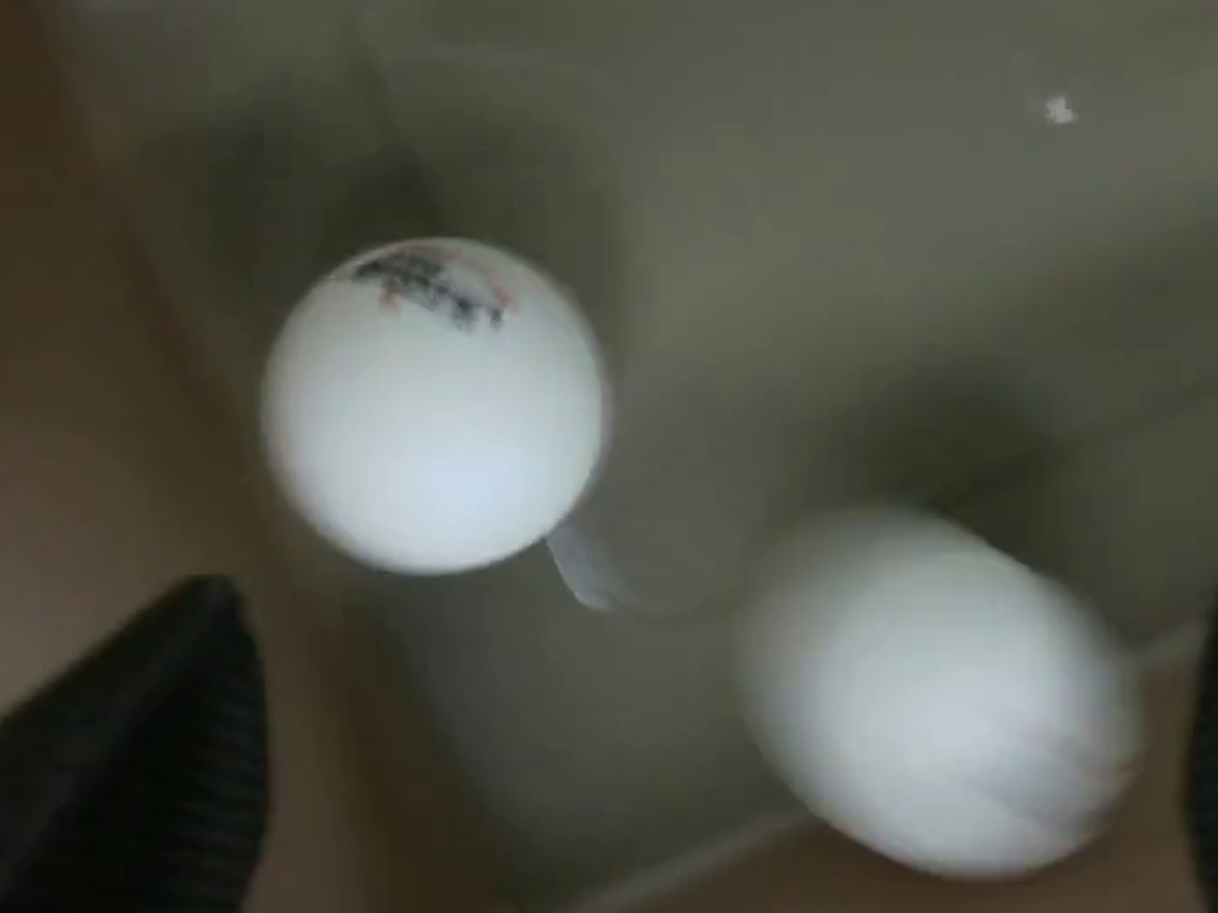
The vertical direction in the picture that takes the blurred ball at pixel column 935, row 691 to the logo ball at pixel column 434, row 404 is up.
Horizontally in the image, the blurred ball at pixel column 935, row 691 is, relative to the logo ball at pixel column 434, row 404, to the right.
